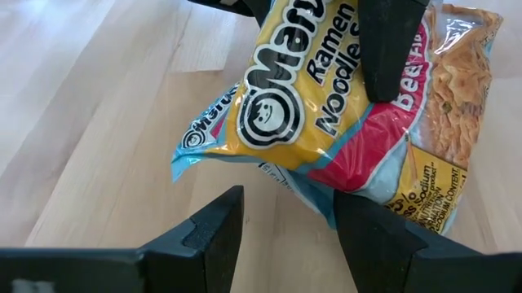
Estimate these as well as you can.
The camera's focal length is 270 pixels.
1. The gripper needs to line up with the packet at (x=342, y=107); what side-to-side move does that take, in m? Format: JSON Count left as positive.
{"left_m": -0.018}
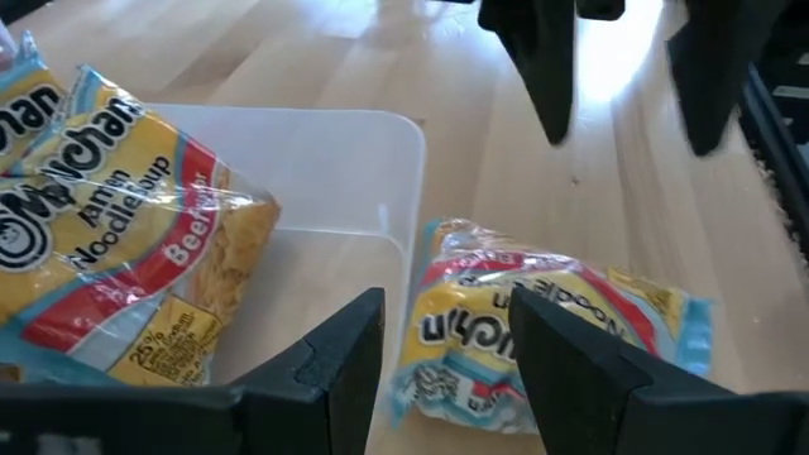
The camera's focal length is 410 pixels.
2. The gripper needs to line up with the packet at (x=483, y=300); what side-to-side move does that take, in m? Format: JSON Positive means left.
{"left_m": -0.019}
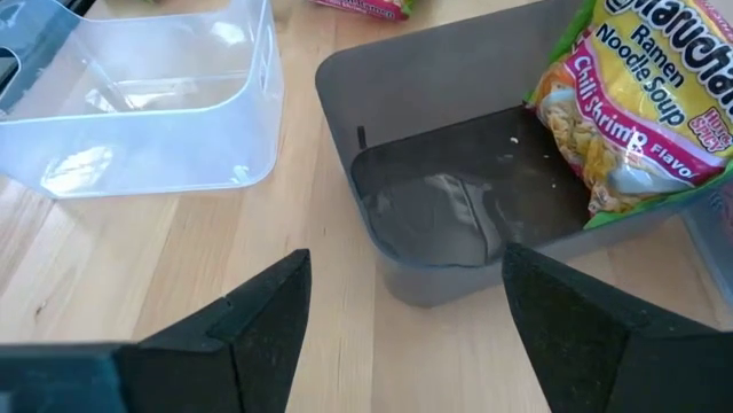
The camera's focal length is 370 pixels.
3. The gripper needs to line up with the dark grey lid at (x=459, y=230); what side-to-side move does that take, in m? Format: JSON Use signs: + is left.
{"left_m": -0.049}
